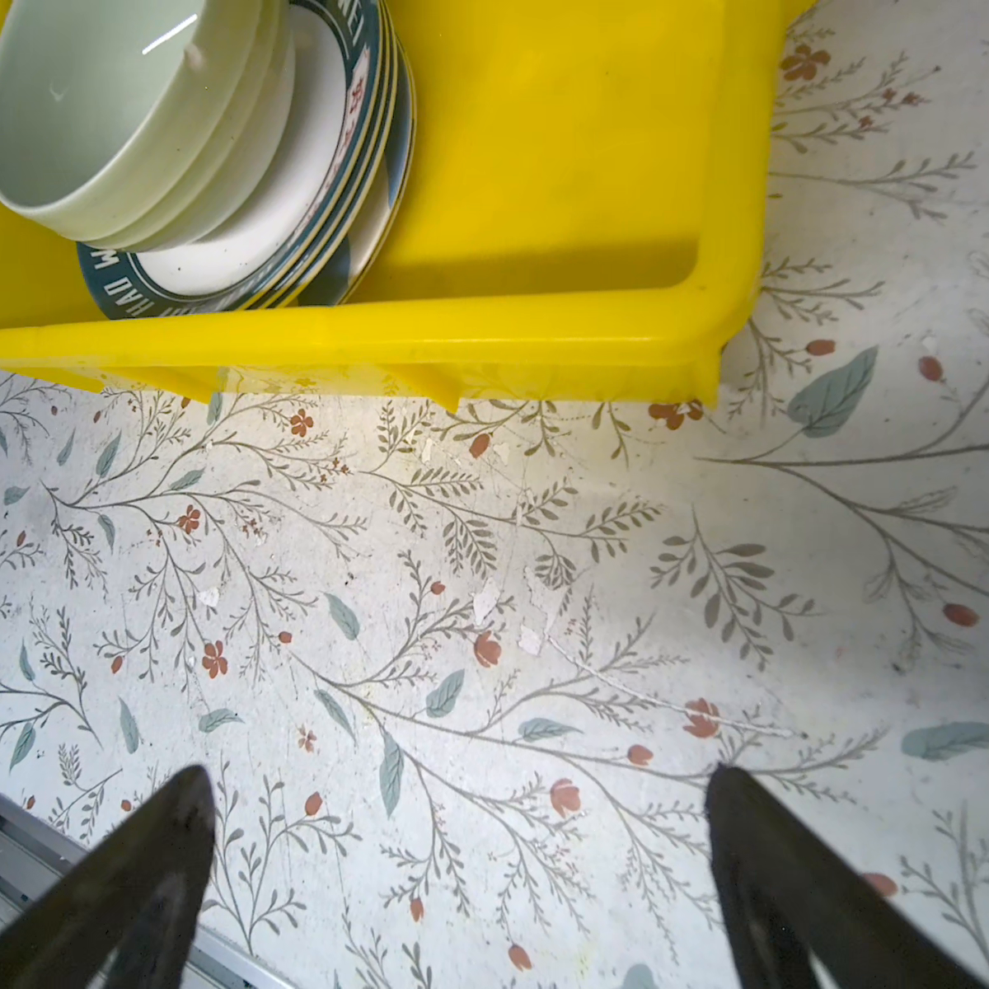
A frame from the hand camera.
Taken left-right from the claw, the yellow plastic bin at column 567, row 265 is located 0.04 m to the right.
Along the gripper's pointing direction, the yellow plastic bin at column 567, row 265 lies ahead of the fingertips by 0.18 m.
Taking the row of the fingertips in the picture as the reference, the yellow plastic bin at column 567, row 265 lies above it.
